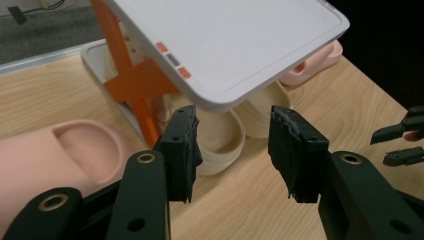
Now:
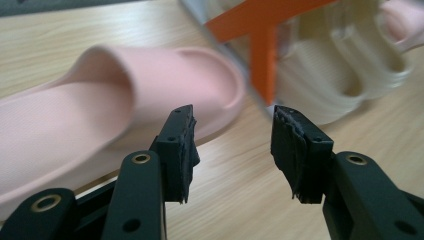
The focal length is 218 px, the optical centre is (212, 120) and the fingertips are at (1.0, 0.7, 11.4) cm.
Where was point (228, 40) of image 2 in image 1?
[121, 101]
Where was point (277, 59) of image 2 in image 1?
[160, 121]
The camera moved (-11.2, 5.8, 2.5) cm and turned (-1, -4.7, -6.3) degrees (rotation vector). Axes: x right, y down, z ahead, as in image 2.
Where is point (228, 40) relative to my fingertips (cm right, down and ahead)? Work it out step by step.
In image 1: (121, 101)
Lens distortion: small
Without the rotation = (121, 101) rotated by (1, 4.7, 6.3) degrees = (144, 89)
Disparity in x = 144 − 228 = -84 px
Pixels from centre = 144 − 212 = -68 px
Depth = (focal length × move right − pixels from centre × move ahead) / disparity = (218 × (-11.2) − (-68) × 2.5) / (-84) = (-2441.6 − (-170)) / (-84) = -2271.6 / (-84) = 27.0 cm
Right of the camera = (x − centre x) × depth / focal length = (228 − 212) × 27.0 / 218 = 2.0 cm
Down from the camera = (y − centre y) × depth / focal length = (40 − 120) × 27.0 / 218 = -9.9 cm
Offset = (right, down, depth) − fingertips = (2.0, -9.9, 27.0) − (1.0, 0.7, 11.4) = (1.0, -10.6, 15.6) cm
Would the fingertips close on that exact spot? no
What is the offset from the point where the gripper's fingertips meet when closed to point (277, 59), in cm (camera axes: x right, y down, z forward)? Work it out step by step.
In image 1: (160, 121)
Lens distortion: small
Without the rotation = (160, 121) rotated by (1, 4.7, 6.3) degrees = (179, 113)
Disparity in x = 179 − 277 = -98 px
Pixels from centre = 179 − 212 = -33 px
Depth = (focal length × move right − pixels from centre × move ahead) / disparity = (218 × (-11.2) − (-33) × 2.5) / (-98) = (-2441.6 − (-82.5)) / (-98) = -2359.1 / (-98) = 24.1 cm
Right of the camera = (x − centre x) × depth / focal length = (277 − 212) × 24.1 / 218 = 7.2 cm
Down from the camera = (y − centre y) × depth / focal length = (59 − 120) × 24.1 / 218 = -6.7 cm
Offset = (right, down, depth) − fingertips = (7.2, -6.7, 24.1) − (1.0, 0.7, 11.4) = (6.2, -7.4, 12.7) cm
Would the fingertips close on that exact spot? no
